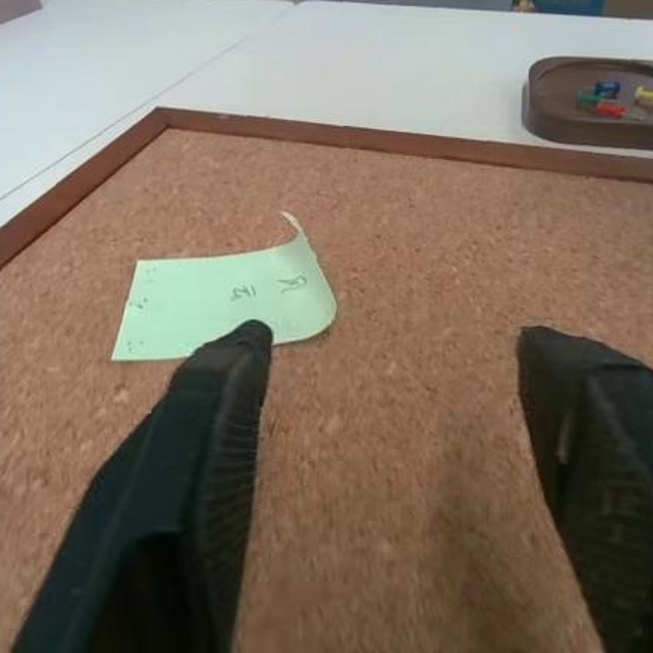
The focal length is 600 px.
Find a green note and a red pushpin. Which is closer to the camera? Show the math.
Green note: at (184, 301), depth ~ 19.6 cm
Red pushpin: at (610, 110), depth ~ 29.6 cm
Comparison: 19.6 < 29.6
Answer: green note
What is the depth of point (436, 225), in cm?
22.4
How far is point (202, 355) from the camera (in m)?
0.090
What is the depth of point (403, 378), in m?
0.166
